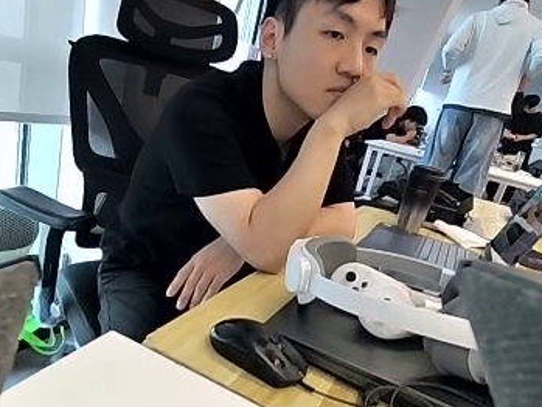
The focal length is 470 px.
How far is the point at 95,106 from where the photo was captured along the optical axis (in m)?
1.108

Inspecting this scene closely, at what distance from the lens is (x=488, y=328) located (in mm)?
78

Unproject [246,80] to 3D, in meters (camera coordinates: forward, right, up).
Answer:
(0.835, -0.044, 0.209)

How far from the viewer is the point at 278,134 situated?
829 millimetres

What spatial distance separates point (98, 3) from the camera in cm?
131.4

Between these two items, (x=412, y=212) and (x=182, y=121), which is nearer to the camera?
(x=182, y=121)

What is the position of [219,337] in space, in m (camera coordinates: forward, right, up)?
(0.462, -0.052, -0.136)

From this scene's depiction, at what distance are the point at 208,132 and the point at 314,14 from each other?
0.231 meters

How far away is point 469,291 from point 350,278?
53.4 cm

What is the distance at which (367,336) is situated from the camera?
535mm

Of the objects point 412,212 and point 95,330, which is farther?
point 412,212

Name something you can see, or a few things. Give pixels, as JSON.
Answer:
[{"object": "white headset", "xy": [376, 297]}]

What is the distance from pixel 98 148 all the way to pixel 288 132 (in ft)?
1.760

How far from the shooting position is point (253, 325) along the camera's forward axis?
480 mm

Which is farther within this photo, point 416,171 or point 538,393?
point 416,171

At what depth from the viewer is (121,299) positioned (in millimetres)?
884

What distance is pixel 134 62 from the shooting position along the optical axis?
1.155 meters

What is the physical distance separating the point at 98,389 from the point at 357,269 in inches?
14.13
